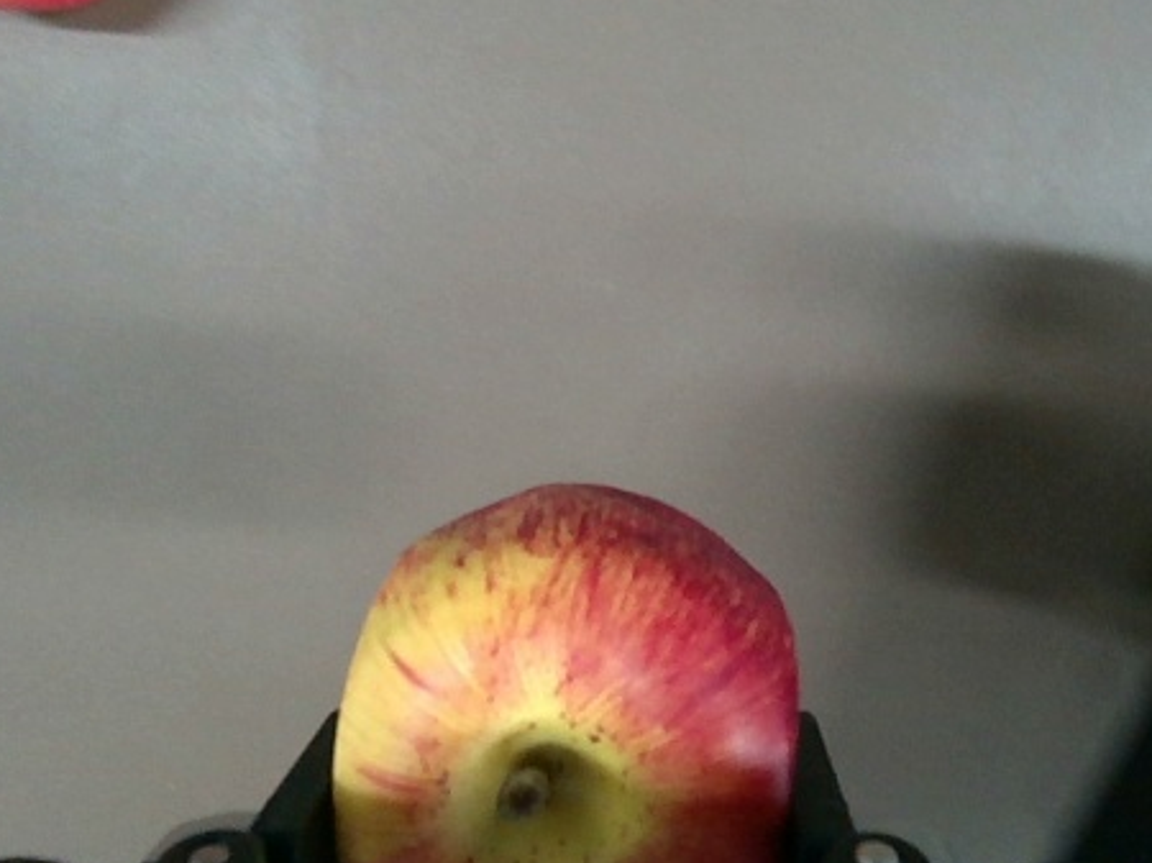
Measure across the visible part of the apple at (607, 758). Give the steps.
Actual span ≈ 6.0 cm
Endpoints: (339, 725), (791, 781)
Span in pixels = sqrt((791 - 339)^2 + (781 - 725)^2) = 455 px
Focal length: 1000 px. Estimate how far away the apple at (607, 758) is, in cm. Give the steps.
Distance = focal length * actual span / span in pixels = 1000 * 6.0 / 455 = 13.2 cm
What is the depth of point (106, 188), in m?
0.332
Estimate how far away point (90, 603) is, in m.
0.368
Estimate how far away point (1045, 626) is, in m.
0.383
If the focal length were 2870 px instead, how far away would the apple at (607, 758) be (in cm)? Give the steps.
Distance = focal length * actual span / span in pixels = 2870 * 6.0 / 455 = 37.8 cm
